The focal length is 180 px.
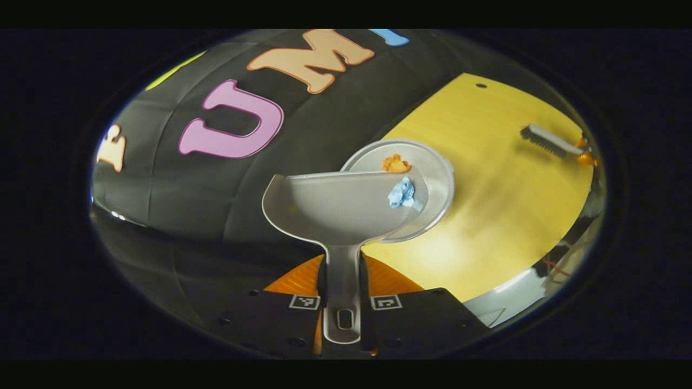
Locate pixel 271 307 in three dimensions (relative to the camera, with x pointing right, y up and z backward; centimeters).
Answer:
(-3.3, -5.6, -5.8)

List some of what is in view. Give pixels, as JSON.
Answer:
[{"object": "grey plastic dustpan", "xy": [335, 205]}, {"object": "crumpled blue paper scrap", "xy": [401, 193]}, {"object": "crumpled orange paper scrap", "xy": [396, 163]}, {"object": "broom", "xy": [543, 139]}]

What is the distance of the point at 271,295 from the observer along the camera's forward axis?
6.7 centimetres

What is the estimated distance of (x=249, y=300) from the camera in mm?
59

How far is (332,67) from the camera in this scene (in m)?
0.326

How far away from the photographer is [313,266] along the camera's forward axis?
11.4cm

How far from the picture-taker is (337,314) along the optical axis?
0.281 ft

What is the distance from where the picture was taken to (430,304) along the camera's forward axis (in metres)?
0.059

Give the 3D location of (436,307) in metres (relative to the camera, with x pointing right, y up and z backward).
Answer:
(0.042, -0.057, -0.056)

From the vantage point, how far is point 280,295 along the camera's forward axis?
0.068 m

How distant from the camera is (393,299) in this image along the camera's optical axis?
0.067 metres
